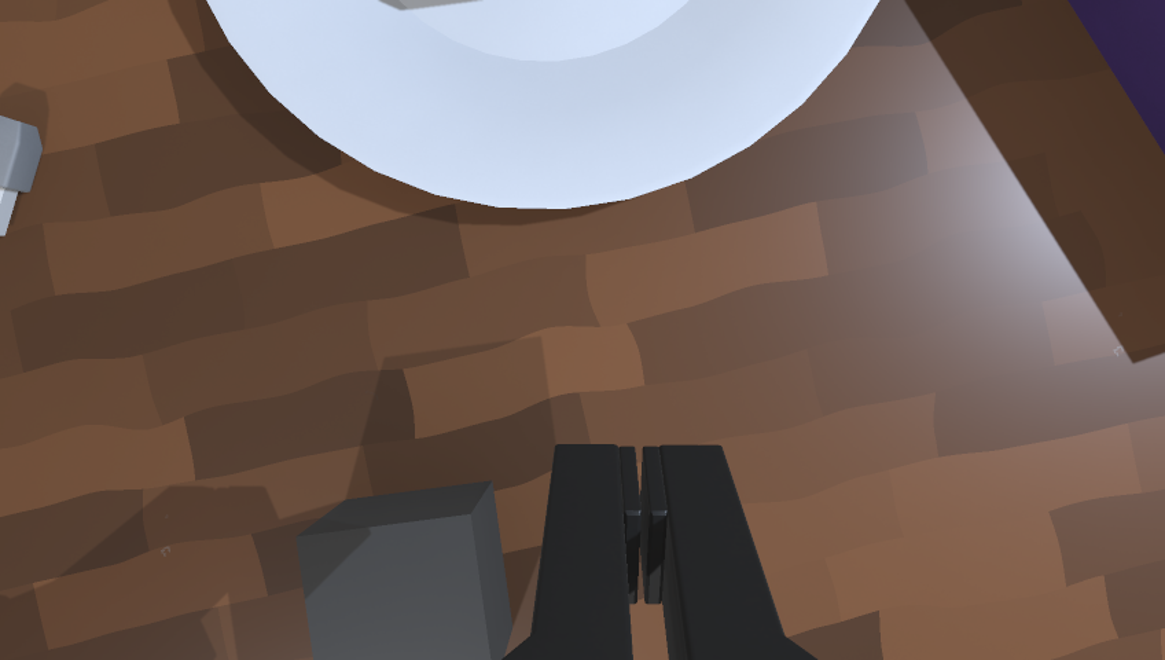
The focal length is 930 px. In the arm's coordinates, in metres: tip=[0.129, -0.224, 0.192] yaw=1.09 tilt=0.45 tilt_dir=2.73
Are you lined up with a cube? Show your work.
Cube: at (407, 578)
Where the gripper would land: (621, 396)
Gap right in the image ≈ -0.058 m
Gap up in the image ≈ -0.045 m
Image right, in the arm's axes = (cos(yaw), sin(yaw)) = (cos(1.09), sin(1.09)) = (0.462, 0.887)
Image up, in the arm's axes = (-sin(yaw), cos(yaw)) = (-0.887, 0.462)
Move = gap right × image right + gap up × image up = -0.058 × (0.462, 0.887) + (-0.045) × (-0.887, 0.462) = (0.013, -0.072) m
Target = tip + move = (0.129, -0.224) + (0.013, -0.072) = (0.142, -0.296) m
Distance to move = √(0.013² + (-0.072)²) = 0.073 m
Lined up (within 0.02 m)? 0.073 ≥ 0.02, so no
